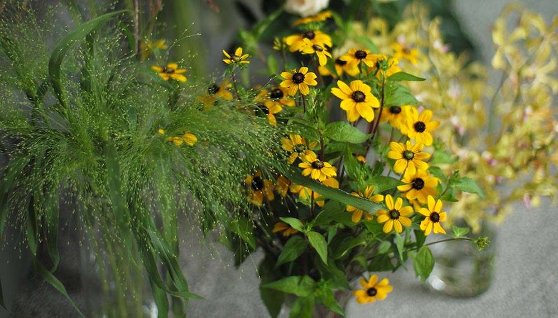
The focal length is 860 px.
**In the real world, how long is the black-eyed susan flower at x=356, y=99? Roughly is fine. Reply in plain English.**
It's 5 cm long.

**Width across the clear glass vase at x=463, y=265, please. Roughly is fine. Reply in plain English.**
It's about 10 cm across.

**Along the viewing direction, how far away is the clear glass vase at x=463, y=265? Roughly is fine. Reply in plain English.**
129 cm or so.

